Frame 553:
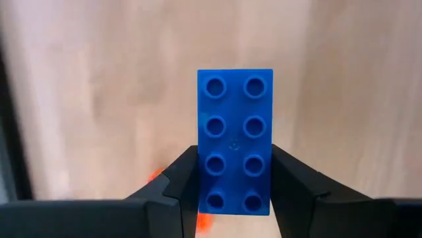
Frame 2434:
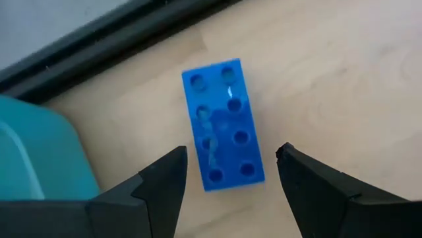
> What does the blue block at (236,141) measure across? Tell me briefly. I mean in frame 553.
3 cm
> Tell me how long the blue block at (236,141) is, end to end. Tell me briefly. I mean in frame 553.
Estimated 6 cm.
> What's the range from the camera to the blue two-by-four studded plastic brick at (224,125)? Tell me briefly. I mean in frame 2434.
About 11 cm.
